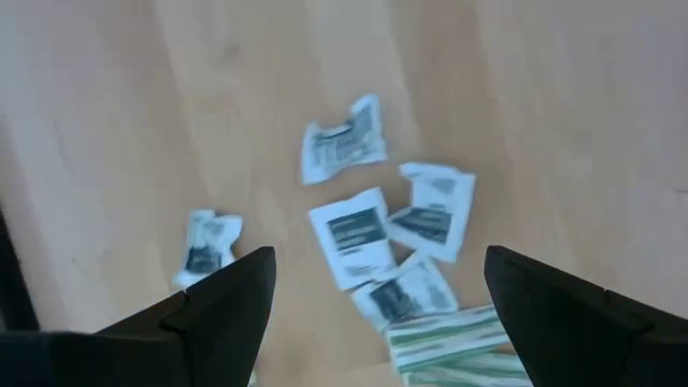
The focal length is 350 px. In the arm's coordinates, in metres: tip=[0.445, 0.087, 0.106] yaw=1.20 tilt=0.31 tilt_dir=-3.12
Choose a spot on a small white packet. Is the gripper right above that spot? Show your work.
Small white packet: at (414, 296)
Where the gripper would land: (385, 217)
Gap right in the picture: about 0.018 m
Gap up in the picture: about -0.049 m
Picture right, in the arm's axes = (cos(yaw), sin(yaw)) = (cos(1.20), sin(1.20)) = (0.362, 0.932)
Picture up, in the arm's axes = (-sin(yaw), cos(yaw)) = (-0.932, 0.362)
Move = gap right * picture right + gap up * picture up = 0.018 * (0.362, 0.932) + (-0.049) * (-0.932, 0.362) = (0.052, -0.001) m
Target = tip + move = (0.445, 0.087) + (0.052, -0.001) = (0.497, 0.086) m
Distance to move = sqrt(0.052^2 + (-0.001)^2) = 0.052 m
Lined up (within 0.02 m)? 0.052 >= 0.02, so no
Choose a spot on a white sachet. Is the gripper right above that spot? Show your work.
White sachet: at (213, 231)
Where the gripper would land: (385, 217)
Gap right in the picture: about -0.111 m
Gap up in the picture: about -0.011 m
Picture right, in the arm's axes = (cos(yaw), sin(yaw)) = (cos(1.20), sin(1.20)) = (0.362, 0.932)
Picture up, in the arm's axes = (-sin(yaw), cos(yaw)) = (-0.932, 0.362)
Move = gap right * picture right + gap up * picture up = -0.111 * (0.362, 0.932) + (-0.011) * (-0.932, 0.362) = (-0.030, -0.107) m
Target = tip + move = (0.445, 0.087) + (-0.030, -0.107) = (0.415, -0.020) m
Distance to move = sqrt((-0.030)^2 + (-0.107)^2) = 0.111 m
Lined up (within 0.02 m)? 0.111 >= 0.02, so no
